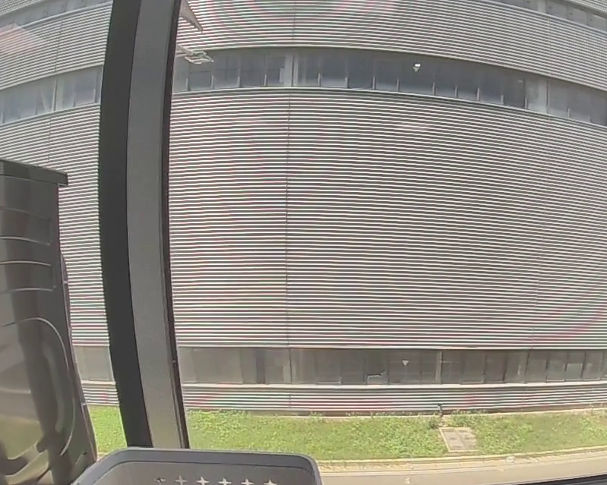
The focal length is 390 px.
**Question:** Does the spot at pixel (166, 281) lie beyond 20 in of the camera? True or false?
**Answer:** true

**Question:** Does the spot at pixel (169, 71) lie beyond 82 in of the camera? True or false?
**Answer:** false

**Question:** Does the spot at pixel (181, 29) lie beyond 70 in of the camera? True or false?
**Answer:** false

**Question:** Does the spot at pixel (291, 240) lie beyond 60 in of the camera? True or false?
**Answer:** false

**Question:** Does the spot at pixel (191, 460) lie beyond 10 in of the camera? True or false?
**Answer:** true

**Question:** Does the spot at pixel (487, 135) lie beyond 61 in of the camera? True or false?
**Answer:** false

